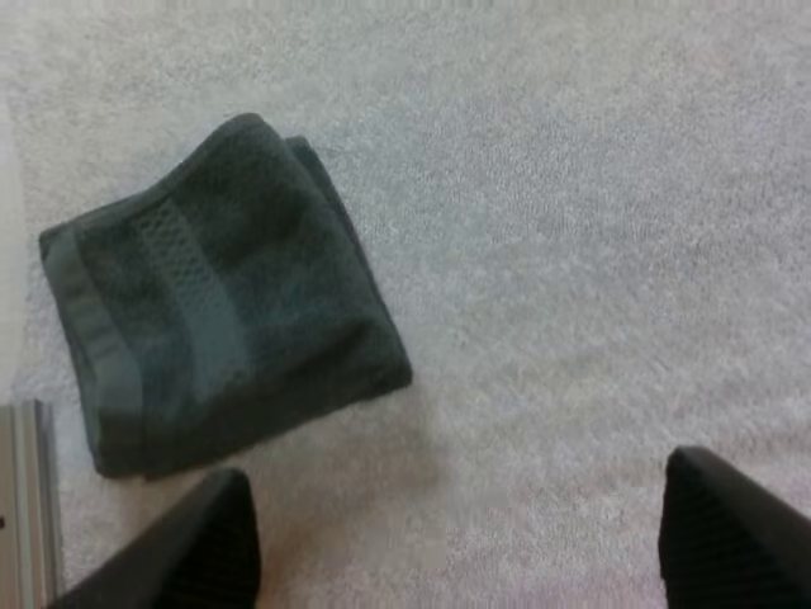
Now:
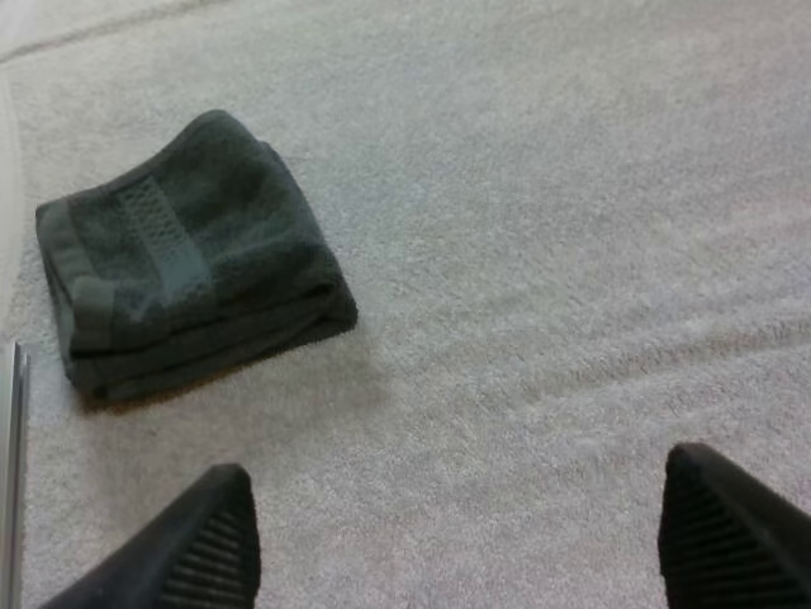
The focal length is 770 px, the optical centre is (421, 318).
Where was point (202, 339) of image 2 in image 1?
[242, 419]
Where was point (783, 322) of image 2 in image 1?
out of view
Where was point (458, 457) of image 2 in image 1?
[524, 556]
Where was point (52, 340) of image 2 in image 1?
[73, 385]
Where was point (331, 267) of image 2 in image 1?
[385, 344]
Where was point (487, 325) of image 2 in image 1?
[558, 391]
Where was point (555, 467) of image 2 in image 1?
[630, 575]
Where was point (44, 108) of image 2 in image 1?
[33, 58]
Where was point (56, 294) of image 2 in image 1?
[73, 347]
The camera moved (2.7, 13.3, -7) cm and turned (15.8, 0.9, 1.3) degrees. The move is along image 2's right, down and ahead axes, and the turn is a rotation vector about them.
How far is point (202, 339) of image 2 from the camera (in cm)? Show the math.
Same point in image 1: (242, 419)
Lens distortion: small
With the camera's turn undone = (242, 419) rotated by (-15.8, -0.9, -1.3) degrees = (219, 655)
Disparity in y = 655 − 339 = 316 px
Pixels from centre = 655 − 318 = 337 px
Depth = (focal length × move down − pixels from centre × move ahead) ÷ disparity = (770 × 13.3 − 337 × (-7)) ÷ 316 = (10241 − (-2359)) ÷ 316 = 12600 ÷ 316 = 39.9 cm
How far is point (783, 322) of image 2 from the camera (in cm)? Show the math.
Same point in image 1: out of view, so can't triangulate
Estimated depth ≈ 41.4 cm
